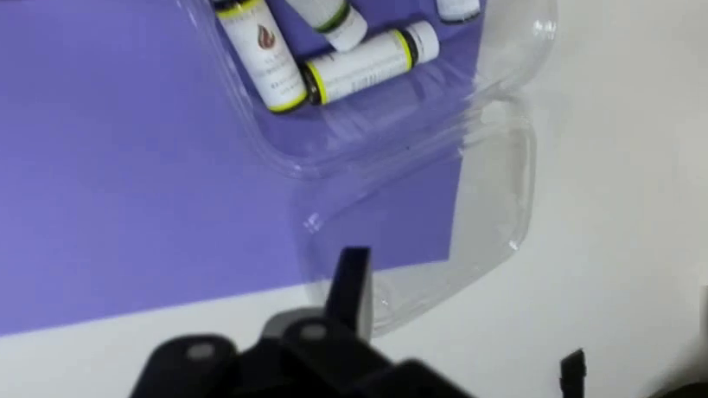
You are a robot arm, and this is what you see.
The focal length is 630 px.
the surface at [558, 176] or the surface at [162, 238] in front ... surface at [162, 238]
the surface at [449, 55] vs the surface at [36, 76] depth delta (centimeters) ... 8.1
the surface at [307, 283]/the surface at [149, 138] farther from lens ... surface at [307, 283]
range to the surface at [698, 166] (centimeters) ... 54.6
